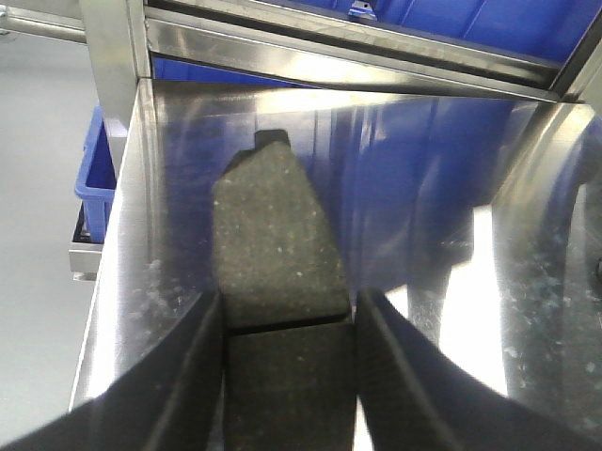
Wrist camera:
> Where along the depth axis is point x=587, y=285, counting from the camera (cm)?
43.6 cm
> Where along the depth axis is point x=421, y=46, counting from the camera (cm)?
62.8 cm
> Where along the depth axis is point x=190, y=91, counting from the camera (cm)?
56.0 cm
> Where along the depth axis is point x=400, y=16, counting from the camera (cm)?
64.5 cm
